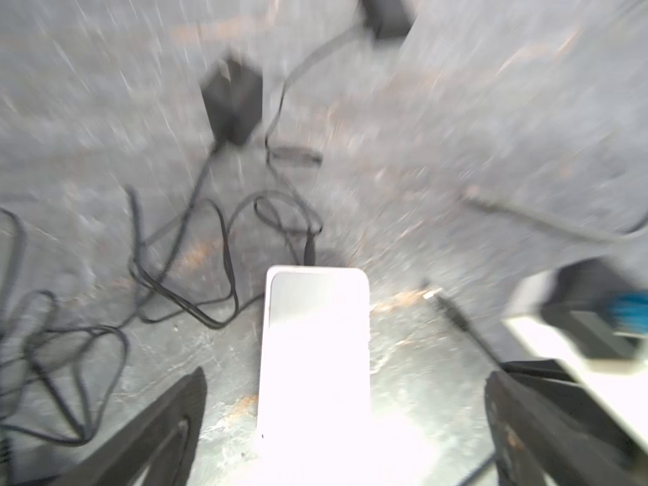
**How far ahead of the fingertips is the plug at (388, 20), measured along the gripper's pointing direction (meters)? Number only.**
0.246

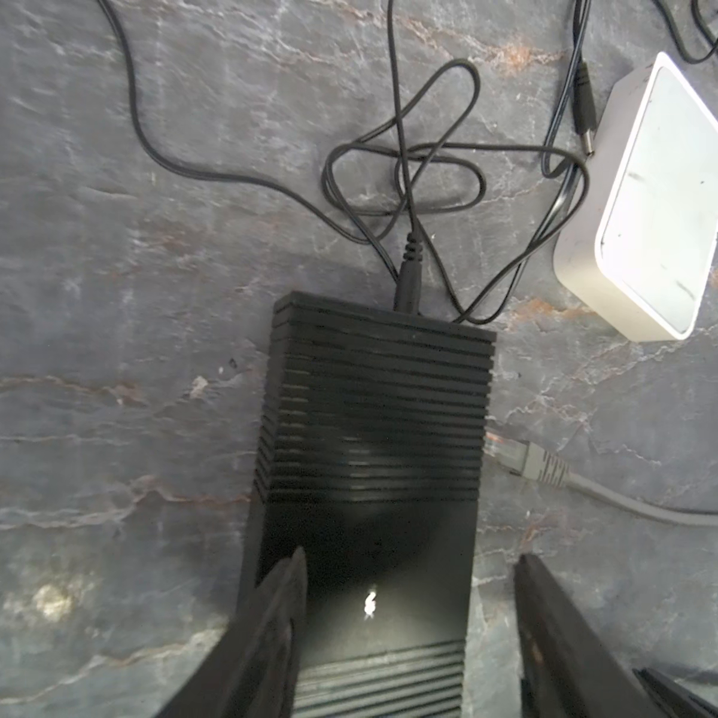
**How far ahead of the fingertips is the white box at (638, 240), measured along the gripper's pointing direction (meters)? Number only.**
0.106

